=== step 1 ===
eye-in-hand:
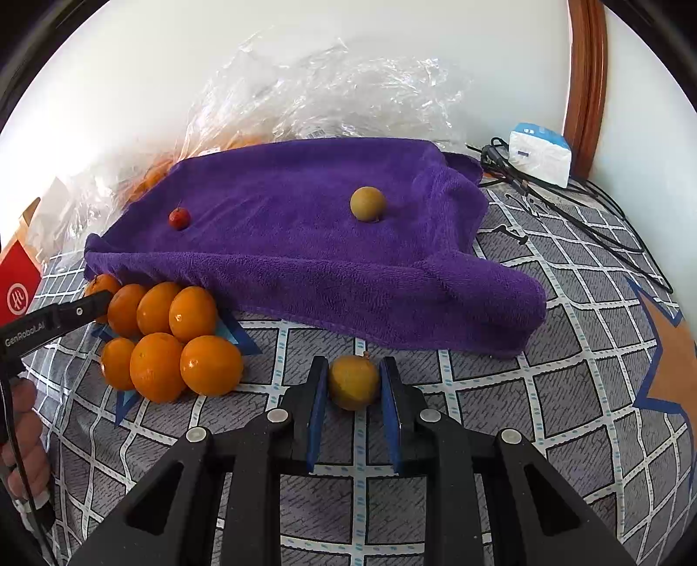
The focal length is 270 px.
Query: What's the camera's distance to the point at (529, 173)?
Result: approximately 27.1 centimetres
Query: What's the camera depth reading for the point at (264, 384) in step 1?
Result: approximately 12.6 centimetres
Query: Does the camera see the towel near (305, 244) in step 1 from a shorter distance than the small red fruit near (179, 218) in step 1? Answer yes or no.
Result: yes
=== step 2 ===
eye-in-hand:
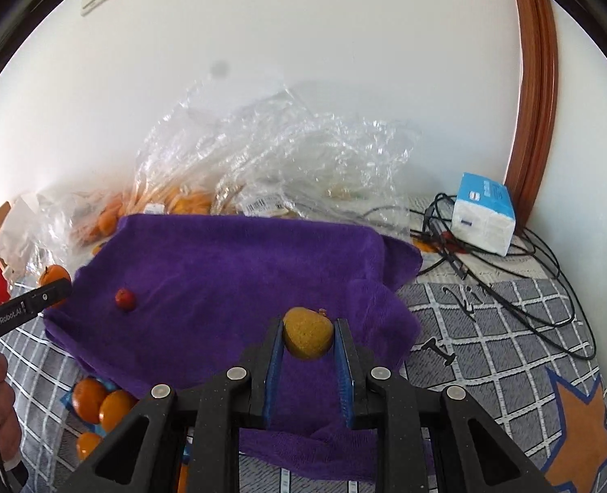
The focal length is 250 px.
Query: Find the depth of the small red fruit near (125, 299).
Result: approximately 20.6 centimetres
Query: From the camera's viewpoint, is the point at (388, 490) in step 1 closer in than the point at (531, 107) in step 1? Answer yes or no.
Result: yes
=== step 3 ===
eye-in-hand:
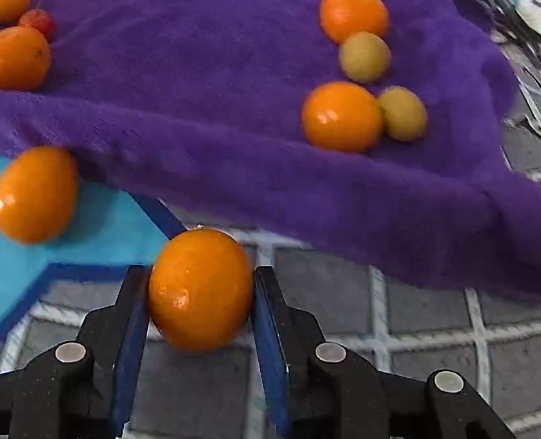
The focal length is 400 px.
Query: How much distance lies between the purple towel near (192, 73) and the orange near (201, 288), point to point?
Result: approximately 12.5 centimetres
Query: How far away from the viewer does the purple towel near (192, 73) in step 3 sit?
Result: approximately 18.6 centimetres
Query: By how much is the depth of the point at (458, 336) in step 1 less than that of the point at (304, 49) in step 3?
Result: 8.3 centimetres
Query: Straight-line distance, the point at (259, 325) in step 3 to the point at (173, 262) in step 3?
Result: approximately 2.9 centimetres
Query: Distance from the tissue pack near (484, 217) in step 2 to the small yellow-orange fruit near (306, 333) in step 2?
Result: approximately 27.7 centimetres
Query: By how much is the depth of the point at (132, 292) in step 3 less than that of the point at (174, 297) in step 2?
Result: 12.8 centimetres
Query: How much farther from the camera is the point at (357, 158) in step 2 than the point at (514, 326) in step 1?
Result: 19.3 centimetres
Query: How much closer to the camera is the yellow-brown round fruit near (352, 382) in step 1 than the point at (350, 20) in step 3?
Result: 8.9 centimetres
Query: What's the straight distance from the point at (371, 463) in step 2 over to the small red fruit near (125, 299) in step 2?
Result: approximately 25.6 centimetres
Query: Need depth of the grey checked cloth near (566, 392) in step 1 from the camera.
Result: approximately 9.9 centimetres
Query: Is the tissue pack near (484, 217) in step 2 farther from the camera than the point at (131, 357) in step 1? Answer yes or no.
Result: yes
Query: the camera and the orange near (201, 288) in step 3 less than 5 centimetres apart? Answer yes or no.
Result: no
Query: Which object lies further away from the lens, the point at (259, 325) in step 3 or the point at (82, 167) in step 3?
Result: the point at (82, 167) in step 3
